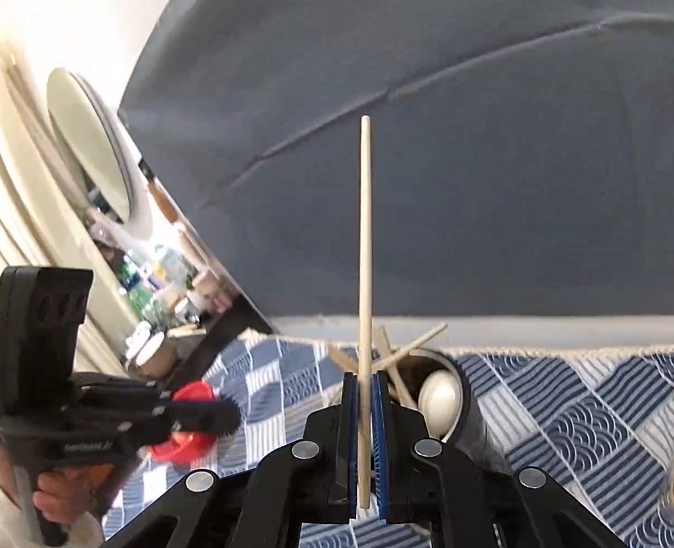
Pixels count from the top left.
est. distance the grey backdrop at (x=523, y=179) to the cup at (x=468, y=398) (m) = 0.210
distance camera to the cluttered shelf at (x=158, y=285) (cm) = 98.1
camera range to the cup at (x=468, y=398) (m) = 0.181
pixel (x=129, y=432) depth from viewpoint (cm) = 13.1
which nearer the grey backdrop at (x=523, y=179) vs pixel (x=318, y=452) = pixel (x=318, y=452)
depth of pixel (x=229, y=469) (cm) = 44.5
